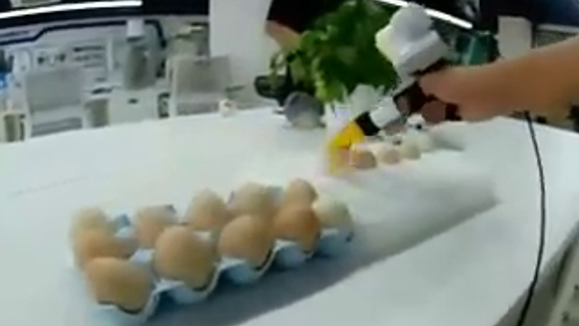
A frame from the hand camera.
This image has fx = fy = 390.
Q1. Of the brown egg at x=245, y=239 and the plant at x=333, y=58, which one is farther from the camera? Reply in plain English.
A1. The plant is farther.

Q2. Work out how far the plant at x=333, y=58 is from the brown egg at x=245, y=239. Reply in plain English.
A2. I get 648 mm.

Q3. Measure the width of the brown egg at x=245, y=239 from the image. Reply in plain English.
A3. I'd put it at 38 mm.

